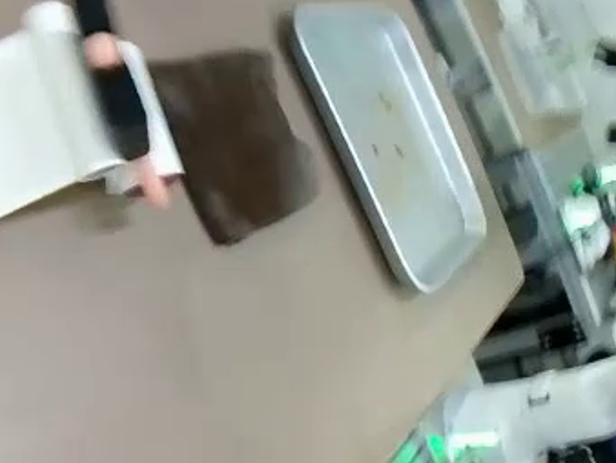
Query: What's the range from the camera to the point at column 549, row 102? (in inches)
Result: 83
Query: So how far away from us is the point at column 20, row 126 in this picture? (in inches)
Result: 14
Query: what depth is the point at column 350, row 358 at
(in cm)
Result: 62
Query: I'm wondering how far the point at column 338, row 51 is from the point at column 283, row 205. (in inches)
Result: 11
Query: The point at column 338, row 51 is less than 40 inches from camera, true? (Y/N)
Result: Y
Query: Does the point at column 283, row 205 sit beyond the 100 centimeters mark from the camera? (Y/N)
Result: N
